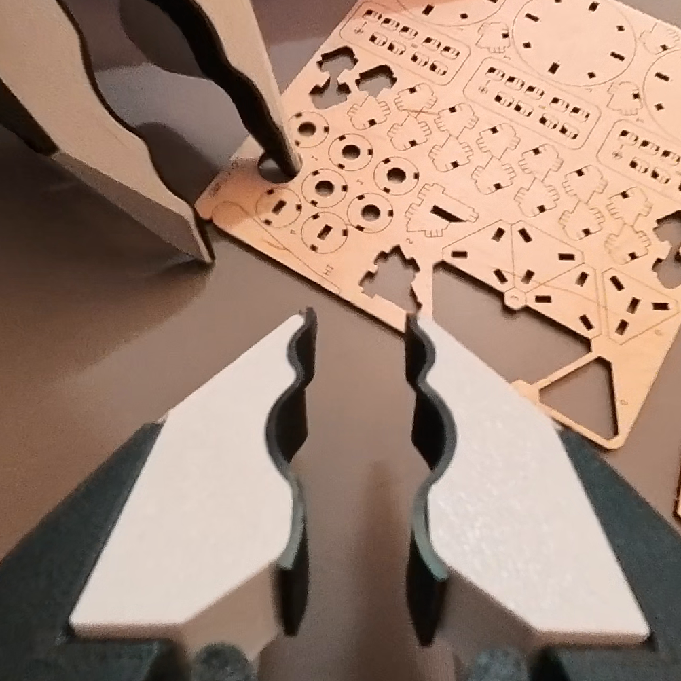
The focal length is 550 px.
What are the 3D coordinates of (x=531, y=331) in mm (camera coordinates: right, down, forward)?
(71, -2, 198)

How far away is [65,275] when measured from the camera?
0.702 ft

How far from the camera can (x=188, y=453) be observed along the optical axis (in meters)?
0.088

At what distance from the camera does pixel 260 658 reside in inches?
6.54

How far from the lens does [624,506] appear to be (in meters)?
0.076

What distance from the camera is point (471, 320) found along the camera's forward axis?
7.90 inches

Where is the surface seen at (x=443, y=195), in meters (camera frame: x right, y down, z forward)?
(0.042, -0.056, 0.216)

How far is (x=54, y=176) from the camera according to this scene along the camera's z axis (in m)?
0.229

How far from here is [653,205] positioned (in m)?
0.212

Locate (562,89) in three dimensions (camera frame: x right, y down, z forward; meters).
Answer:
(0.095, -0.105, 0.232)

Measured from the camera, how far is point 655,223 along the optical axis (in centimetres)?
20.9

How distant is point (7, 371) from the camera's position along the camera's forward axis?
0.202 meters
